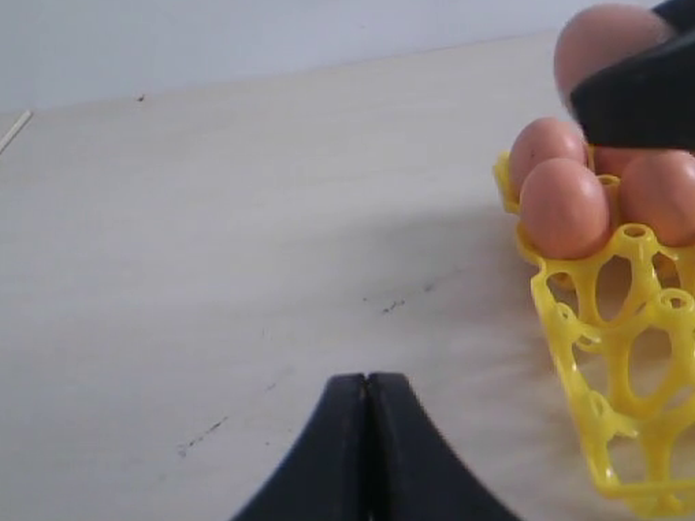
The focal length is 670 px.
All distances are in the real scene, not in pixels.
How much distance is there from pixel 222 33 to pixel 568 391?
507 millimetres

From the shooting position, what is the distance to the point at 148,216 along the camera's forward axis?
1.620 feet

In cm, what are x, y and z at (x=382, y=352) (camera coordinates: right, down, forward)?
(1.8, 4.7, 35.0)

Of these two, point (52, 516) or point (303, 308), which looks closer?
point (52, 516)

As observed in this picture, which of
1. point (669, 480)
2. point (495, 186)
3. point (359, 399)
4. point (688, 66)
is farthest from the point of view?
point (495, 186)

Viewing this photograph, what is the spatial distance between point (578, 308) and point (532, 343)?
0.03 metres

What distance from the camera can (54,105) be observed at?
69.2cm

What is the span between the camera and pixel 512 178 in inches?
14.54

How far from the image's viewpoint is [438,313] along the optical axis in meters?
0.36

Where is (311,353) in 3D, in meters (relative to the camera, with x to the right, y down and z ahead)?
(-0.019, 0.049, 0.357)

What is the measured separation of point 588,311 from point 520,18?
1.367 ft

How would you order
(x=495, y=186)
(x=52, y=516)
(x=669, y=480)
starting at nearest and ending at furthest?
(x=669, y=480), (x=52, y=516), (x=495, y=186)

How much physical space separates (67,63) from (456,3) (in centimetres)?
38.1

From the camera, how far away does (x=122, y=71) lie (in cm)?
66.9

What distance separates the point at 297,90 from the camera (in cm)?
63.7

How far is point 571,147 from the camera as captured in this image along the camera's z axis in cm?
34.7

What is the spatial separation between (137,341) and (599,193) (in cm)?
26.1

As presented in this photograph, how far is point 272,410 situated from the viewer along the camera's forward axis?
33.2 cm

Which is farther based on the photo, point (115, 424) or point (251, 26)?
point (251, 26)

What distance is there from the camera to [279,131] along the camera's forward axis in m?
0.57

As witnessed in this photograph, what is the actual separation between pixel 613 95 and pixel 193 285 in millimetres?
295

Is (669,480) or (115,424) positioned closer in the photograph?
(669,480)

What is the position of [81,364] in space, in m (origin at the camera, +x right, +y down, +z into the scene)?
(-0.148, 0.058, 0.381)
